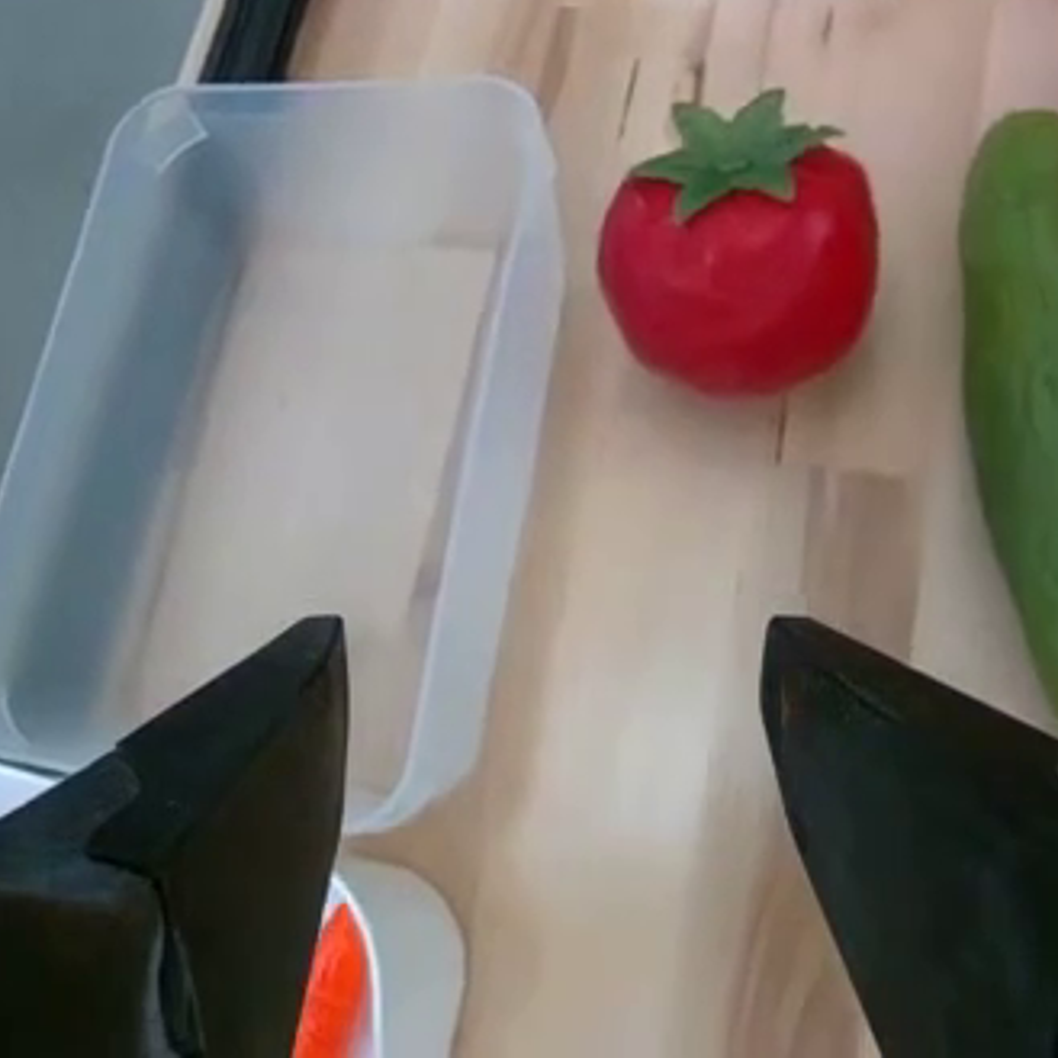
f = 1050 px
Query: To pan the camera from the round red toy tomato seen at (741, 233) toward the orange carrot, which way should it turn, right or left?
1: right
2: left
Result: 2
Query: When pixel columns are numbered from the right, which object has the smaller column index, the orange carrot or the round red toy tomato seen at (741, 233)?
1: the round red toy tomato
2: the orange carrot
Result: 1
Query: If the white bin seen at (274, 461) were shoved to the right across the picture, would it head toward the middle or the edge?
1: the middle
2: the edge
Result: 1
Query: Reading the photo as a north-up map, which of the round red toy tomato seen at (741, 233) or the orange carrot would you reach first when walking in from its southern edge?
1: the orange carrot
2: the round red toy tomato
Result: 1
